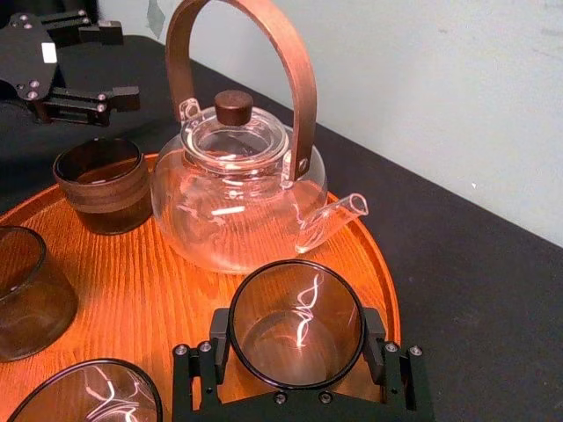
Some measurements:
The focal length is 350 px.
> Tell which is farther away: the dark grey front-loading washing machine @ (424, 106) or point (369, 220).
No dark grey front-loading washing machine in this image.
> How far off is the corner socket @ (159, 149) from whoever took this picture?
Corner socket not found.
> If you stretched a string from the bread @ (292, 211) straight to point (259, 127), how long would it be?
Can't see any bread.
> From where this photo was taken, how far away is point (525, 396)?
21.9 cm.
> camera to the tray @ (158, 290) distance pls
26.5 cm.
